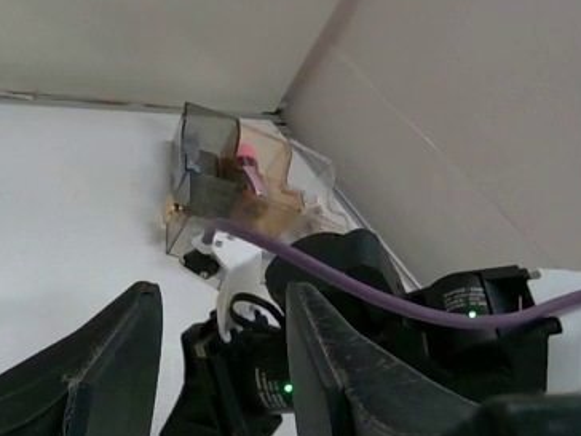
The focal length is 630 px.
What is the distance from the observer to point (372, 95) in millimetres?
1025

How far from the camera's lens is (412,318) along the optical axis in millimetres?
370

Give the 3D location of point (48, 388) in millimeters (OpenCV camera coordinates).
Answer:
(-32, 23, 81)

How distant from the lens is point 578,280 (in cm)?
39.8

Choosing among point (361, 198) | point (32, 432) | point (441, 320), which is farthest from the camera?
point (361, 198)

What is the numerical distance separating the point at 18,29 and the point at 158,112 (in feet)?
0.821

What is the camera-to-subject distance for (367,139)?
103.6cm

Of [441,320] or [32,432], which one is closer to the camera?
[32,432]

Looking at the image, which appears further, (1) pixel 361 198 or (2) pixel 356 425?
(1) pixel 361 198

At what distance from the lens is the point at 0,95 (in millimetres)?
755

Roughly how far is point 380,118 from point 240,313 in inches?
25.84

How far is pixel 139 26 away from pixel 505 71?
500 millimetres

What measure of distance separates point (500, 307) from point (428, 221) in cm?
59.8

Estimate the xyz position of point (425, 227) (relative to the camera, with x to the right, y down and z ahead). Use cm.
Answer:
(20.6, 1.5, 97.7)

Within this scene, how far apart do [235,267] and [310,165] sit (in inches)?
25.43

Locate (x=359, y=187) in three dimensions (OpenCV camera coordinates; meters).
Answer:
(0.115, -0.050, 1.056)

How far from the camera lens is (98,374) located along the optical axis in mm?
87

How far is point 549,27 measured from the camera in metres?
0.829

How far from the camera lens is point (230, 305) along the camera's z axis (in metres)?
0.418

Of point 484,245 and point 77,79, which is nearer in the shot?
point 77,79

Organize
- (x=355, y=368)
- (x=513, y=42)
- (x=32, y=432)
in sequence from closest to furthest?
(x=32, y=432) < (x=355, y=368) < (x=513, y=42)

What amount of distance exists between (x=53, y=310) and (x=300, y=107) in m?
0.678

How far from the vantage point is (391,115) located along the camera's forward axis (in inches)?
39.45
